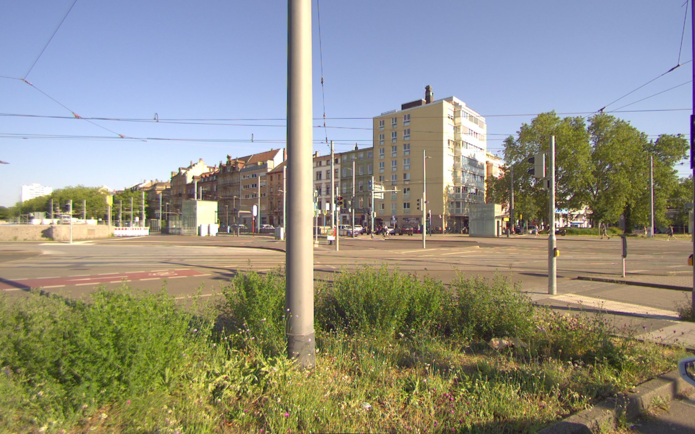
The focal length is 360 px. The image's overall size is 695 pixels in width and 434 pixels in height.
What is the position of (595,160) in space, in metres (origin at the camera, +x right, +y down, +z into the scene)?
(44.58, -10.33, 64.84)

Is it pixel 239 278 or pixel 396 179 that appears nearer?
pixel 239 278

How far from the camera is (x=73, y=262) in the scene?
43.6ft

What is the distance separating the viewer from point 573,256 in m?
16.2

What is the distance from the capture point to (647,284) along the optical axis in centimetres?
892

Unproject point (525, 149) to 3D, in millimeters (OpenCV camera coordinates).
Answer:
(32530, -12519, 66355)

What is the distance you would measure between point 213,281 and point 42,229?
33.1 metres

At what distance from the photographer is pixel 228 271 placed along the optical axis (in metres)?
10.9

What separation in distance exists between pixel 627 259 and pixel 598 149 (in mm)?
50569

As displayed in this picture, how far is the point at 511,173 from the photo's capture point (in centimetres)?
6125

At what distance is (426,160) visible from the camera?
64.9 meters

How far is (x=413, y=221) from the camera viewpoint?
6674cm

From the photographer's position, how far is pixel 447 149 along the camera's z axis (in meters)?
65.2

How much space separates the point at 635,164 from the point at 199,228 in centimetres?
6436

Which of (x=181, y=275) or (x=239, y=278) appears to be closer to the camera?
(x=239, y=278)

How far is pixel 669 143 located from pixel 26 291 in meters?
83.1

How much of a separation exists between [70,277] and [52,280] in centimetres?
49

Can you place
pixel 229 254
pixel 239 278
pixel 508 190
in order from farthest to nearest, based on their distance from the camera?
pixel 508 190, pixel 229 254, pixel 239 278

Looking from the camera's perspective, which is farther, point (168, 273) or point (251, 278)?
point (168, 273)

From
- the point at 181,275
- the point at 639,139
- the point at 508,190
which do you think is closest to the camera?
the point at 181,275

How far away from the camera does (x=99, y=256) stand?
50.7 feet

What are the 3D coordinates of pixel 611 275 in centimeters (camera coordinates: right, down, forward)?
(730, 148, 994)

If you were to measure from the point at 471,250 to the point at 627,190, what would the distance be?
55876 mm
